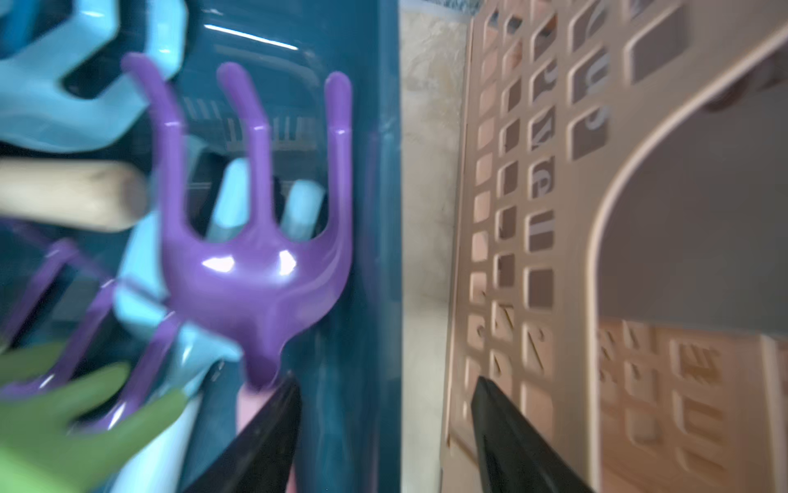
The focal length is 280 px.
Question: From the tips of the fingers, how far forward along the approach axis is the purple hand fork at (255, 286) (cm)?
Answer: ~2.2 cm.

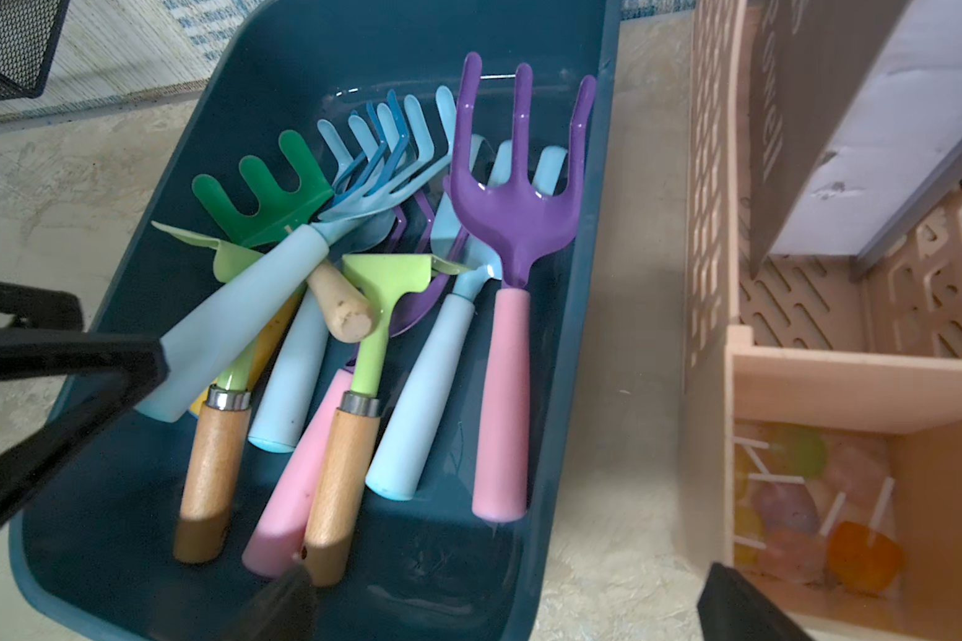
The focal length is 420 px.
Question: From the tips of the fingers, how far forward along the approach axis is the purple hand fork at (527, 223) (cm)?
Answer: ~17.3 cm.

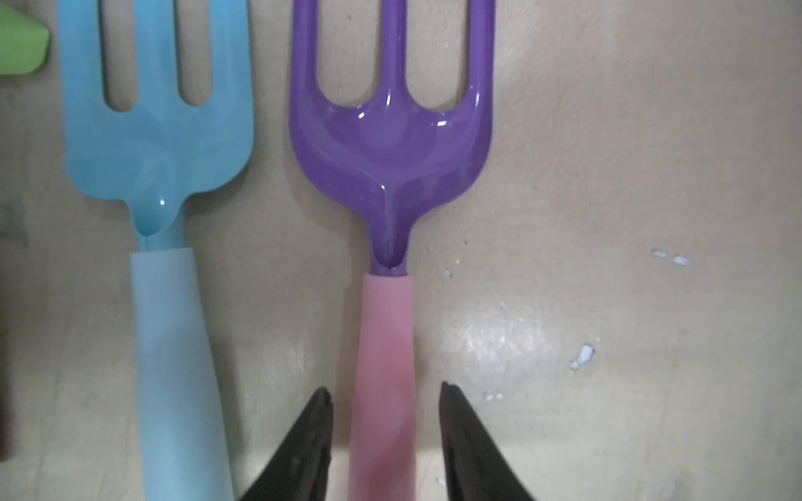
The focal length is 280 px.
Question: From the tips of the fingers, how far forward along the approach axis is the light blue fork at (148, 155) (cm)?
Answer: ~3.4 cm.

